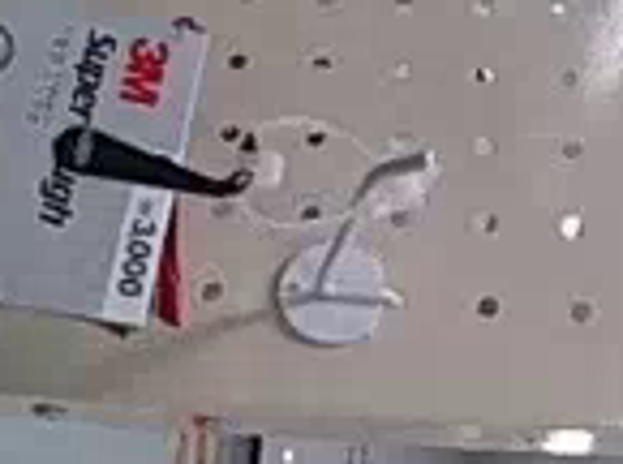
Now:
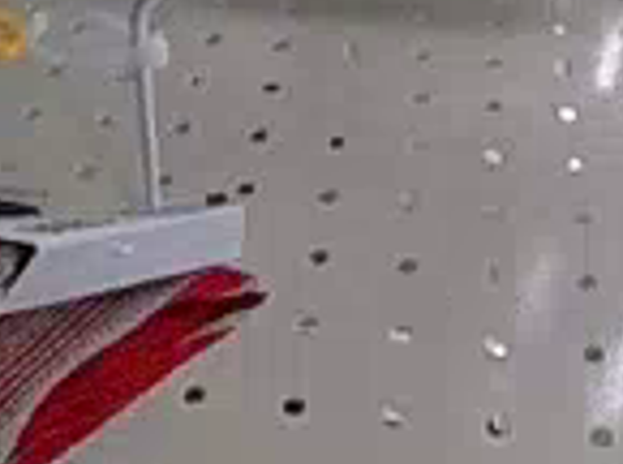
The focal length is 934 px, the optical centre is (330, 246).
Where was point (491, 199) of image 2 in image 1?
out of view
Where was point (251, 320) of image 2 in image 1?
[436, 4]
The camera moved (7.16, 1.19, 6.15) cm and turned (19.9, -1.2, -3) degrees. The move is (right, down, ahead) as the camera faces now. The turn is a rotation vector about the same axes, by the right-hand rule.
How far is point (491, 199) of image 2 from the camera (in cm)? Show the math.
Match in image 1: out of view, so can't triangulate
Depth by eye ≈ 32.5 cm
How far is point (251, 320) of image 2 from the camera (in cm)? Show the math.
Match in image 1: (436, 4)
Lens distortion: small
Corrected for the turn = (436, 4) rotated by (-19.9, 1.2, 3) degrees = (457, 340)
Parallax in x = 457 - 251 = 206 px
Pixels from centre = 457 - 330 = 127 px
Depth = (focal length * move right - pixels from centre * move ahead) / parallax = (934 * 7.16 - 127 * 6.15) / 206 = (6687.44 - 781.05) / 206 = 5906.39 / 206 = 28.7 cm
